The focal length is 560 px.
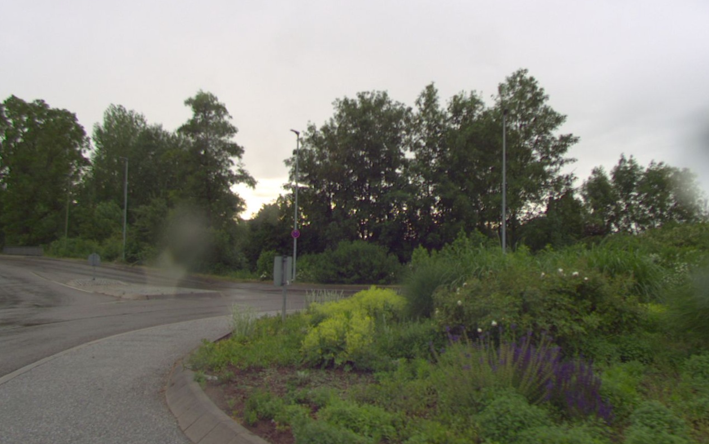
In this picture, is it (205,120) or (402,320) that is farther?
(205,120)

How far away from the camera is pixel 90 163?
7115 cm

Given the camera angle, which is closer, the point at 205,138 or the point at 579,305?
the point at 579,305

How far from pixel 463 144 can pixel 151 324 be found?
71.3ft

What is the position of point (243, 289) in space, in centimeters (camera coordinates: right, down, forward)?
(-598, 354, 3020)

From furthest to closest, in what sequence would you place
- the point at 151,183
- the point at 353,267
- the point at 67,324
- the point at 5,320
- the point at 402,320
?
the point at 151,183
the point at 353,267
the point at 5,320
the point at 67,324
the point at 402,320

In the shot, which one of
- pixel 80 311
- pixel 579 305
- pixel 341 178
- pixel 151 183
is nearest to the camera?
pixel 579 305

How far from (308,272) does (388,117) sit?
9.74 meters

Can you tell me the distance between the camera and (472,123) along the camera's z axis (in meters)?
33.8

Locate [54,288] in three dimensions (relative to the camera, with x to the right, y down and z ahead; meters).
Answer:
(-14.35, 3.09, 26.49)

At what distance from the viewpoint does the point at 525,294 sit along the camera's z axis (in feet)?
19.7

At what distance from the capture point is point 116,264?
45.9 metres

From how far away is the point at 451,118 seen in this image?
32685 millimetres

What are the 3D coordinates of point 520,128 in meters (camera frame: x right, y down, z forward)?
(9.43, -5.15, 32.20)

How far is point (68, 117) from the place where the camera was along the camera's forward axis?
72.6 metres

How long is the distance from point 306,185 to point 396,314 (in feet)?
84.0

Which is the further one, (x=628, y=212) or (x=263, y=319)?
(x=628, y=212)

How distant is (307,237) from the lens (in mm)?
37159

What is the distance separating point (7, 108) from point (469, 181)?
60.6m

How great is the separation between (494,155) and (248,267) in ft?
63.0

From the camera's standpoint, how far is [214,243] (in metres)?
33.7

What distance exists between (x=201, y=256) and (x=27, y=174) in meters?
48.0

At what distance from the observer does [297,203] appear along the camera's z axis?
1441 inches
